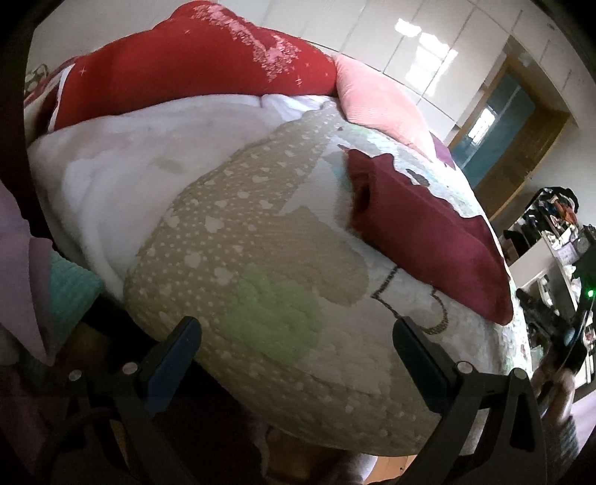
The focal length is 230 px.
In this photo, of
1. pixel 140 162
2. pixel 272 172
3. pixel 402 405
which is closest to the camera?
pixel 402 405

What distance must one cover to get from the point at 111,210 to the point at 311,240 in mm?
204

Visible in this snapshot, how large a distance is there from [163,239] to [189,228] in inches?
1.01

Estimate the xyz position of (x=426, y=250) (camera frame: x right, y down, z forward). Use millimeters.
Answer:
(159, -2, 249)

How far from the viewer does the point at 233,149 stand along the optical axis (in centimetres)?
28.0

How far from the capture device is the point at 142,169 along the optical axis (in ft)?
0.65

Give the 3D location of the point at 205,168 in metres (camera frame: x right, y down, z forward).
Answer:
(-0.104, -0.095, 0.235)

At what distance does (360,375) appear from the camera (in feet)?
0.57

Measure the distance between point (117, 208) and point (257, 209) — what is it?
0.14 m

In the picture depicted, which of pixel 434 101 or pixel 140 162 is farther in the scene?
pixel 434 101

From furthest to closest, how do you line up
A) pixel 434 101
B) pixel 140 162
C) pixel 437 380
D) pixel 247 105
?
pixel 434 101
pixel 247 105
pixel 140 162
pixel 437 380

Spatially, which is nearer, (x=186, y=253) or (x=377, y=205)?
(x=186, y=253)

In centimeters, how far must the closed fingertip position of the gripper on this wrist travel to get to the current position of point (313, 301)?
6.4

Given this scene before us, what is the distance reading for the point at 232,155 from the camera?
0.27 m

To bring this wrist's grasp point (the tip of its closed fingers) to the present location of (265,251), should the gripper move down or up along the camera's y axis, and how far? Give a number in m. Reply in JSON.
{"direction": "up", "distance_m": 0.035}

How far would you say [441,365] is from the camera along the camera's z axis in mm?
65

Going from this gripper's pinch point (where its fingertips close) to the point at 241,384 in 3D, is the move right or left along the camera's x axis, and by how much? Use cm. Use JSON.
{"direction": "left", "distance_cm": 4.1}

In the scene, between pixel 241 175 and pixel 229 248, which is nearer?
pixel 229 248

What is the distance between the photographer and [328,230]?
25.3 cm

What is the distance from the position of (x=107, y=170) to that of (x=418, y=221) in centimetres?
36.2

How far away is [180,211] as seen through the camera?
187mm

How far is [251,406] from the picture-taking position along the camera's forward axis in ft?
0.51

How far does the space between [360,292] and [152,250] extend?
194mm

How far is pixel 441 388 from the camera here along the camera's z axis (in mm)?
59

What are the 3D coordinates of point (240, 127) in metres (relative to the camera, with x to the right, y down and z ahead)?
(-0.092, -0.203, 0.325)

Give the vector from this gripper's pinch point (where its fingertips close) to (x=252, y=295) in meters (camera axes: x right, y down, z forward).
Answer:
(-0.034, -0.001, 0.045)

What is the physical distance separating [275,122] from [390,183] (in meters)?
0.26
